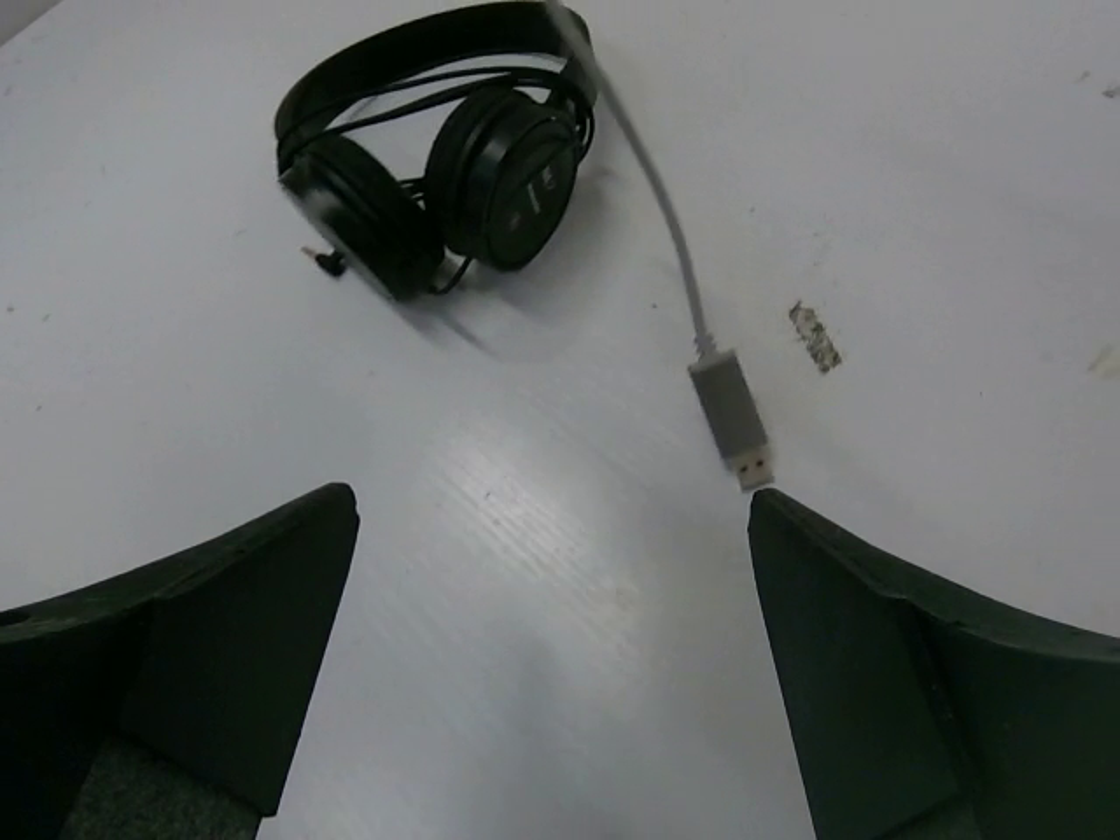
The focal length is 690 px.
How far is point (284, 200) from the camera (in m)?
0.345
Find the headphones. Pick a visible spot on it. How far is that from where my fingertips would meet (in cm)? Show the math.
Where the fingertips would meet: pixel (548, 503), depth ≈ 14.9 cm
Headphones: pixel (487, 202), depth ≈ 24.9 cm
Forward = object depth − fingertip depth = 24.9 − 14.9 = 10.0 cm
Right of the fingertips ≈ -2.6 cm
Down from the fingertips ≈ -9.6 cm
Straight-line distance = √(forward² + right² + down²) = √(10.0² + (-2.6)² + (-9.6)²) = 14.1 cm
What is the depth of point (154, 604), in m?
0.082
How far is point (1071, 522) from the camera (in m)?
0.218
